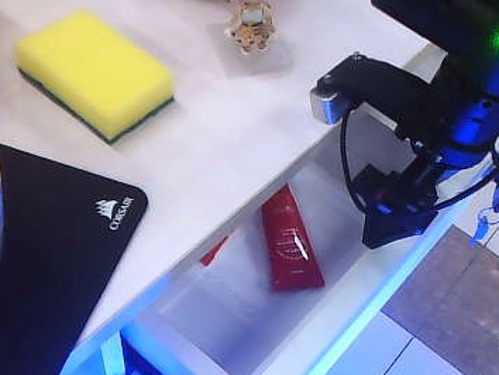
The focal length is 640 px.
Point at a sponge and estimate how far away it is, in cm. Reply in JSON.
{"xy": [106, 79], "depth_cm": 47.2}
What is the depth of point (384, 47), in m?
0.596
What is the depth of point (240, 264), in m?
0.527
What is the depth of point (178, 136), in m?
0.496
